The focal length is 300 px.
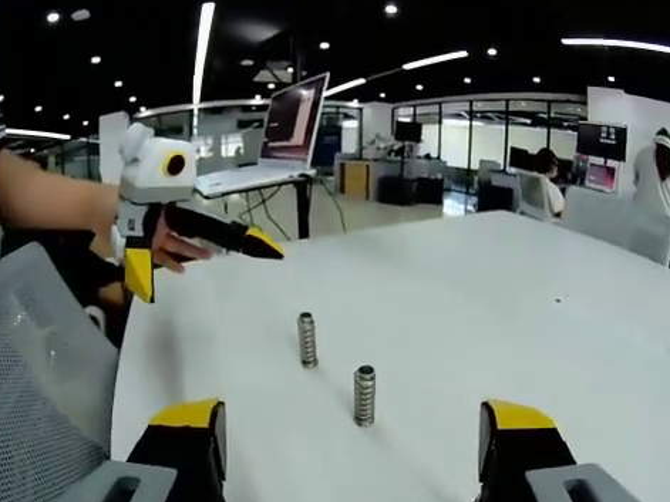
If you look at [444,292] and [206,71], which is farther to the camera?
[206,71]

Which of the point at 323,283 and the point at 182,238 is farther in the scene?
the point at 323,283

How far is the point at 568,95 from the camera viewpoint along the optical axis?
3.58 metres

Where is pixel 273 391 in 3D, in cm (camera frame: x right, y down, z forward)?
(-5.6, 12.6, 24.7)

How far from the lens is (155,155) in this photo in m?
0.24

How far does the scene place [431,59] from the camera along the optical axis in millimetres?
4137

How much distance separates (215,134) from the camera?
493.0cm

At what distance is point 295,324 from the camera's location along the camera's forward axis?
0.36 meters

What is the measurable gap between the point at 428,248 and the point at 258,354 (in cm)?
45.2

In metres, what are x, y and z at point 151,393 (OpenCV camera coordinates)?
(-0.183, 0.136, 0.232)

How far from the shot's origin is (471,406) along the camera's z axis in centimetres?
21.5

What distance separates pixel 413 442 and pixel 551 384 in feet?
0.53

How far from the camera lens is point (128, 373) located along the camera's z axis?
0.26 m

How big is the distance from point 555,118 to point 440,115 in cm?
223.8

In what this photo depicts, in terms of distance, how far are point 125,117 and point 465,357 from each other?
599.7 centimetres

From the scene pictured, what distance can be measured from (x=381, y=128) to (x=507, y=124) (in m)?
2.41

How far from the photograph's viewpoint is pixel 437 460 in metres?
0.17

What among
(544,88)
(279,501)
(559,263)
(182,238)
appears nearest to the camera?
(279,501)

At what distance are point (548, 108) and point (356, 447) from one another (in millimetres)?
5903

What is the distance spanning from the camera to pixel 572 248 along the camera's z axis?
64.0 centimetres

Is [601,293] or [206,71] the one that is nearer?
[601,293]

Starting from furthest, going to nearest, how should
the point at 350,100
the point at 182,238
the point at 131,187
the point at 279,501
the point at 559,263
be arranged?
the point at 350,100 > the point at 559,263 > the point at 182,238 > the point at 131,187 > the point at 279,501

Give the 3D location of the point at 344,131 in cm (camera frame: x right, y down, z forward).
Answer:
(18.2, -231.1, 550.0)
